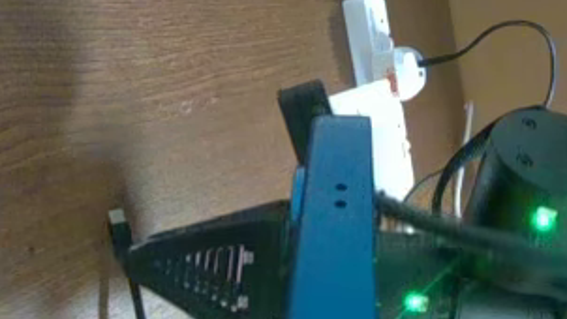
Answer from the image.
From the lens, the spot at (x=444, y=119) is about 85.7 centimeters away.
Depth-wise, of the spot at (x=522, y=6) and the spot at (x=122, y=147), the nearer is the spot at (x=122, y=147).
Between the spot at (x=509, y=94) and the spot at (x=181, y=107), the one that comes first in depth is the spot at (x=181, y=107).
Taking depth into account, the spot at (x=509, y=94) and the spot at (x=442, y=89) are 13.3 centimeters apart.
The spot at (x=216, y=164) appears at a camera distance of 41.1 centimeters.
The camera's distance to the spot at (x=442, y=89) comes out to 86.1 centimeters.
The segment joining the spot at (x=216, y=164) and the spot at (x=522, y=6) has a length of 66.3 centimeters.
